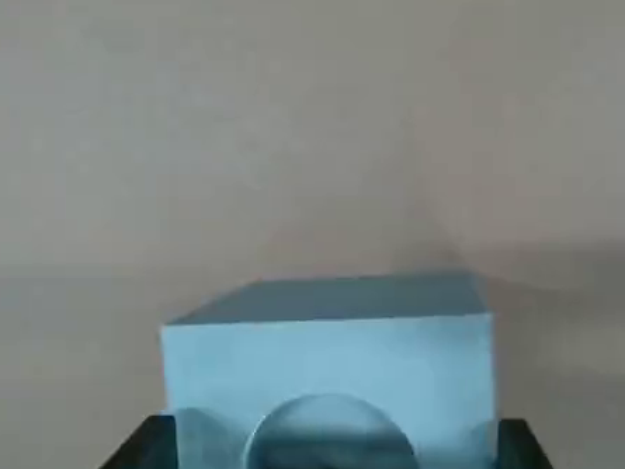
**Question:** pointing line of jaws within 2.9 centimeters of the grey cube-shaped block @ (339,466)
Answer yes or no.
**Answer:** Yes.

